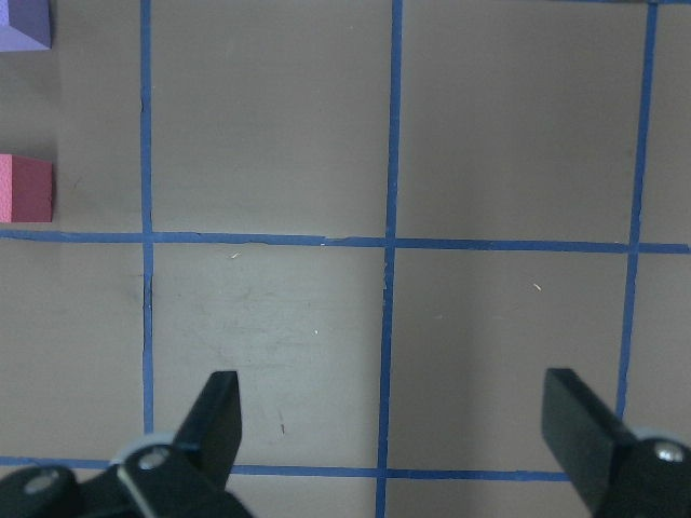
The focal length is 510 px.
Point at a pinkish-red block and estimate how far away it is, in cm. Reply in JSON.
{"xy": [25, 177], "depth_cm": 45.8}
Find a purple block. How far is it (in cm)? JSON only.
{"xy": [25, 21], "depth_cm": 44.6}
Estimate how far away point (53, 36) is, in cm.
48.1
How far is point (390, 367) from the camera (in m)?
0.509
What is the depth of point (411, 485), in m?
0.520
